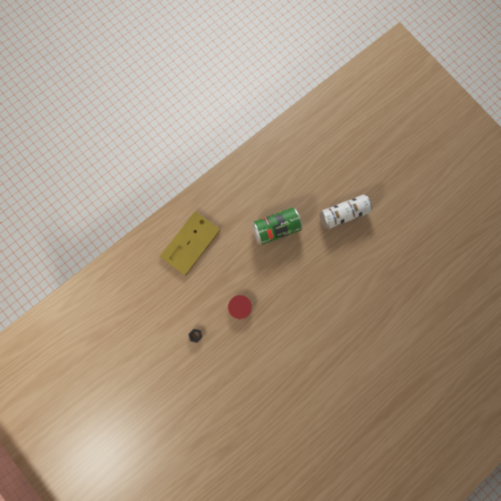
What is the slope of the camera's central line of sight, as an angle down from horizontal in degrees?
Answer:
81
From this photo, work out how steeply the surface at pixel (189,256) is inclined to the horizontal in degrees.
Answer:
0
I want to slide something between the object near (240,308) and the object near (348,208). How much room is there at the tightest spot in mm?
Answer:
281
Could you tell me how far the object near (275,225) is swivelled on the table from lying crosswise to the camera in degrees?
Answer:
21
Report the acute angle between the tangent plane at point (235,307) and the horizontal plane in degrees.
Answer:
0
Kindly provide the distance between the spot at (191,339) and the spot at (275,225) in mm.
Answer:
363
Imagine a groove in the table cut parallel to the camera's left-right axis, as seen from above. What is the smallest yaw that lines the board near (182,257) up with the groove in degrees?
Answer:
54
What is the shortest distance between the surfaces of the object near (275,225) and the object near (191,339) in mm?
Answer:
271
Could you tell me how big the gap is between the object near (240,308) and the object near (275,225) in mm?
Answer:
140
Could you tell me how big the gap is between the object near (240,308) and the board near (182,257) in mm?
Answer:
134
